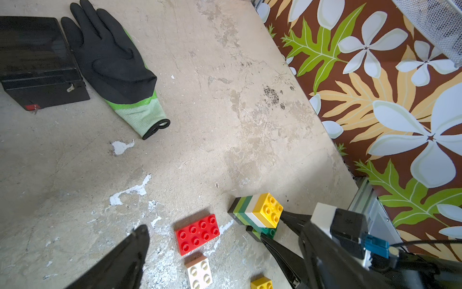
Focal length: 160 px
gripper tip distance to the glove: 0.297 m.
gripper centering move for the small black box at (41, 78): Left by 0.225 m, then up by 0.063 m.
distance camera to the small black box at (41, 78): 0.194 m.
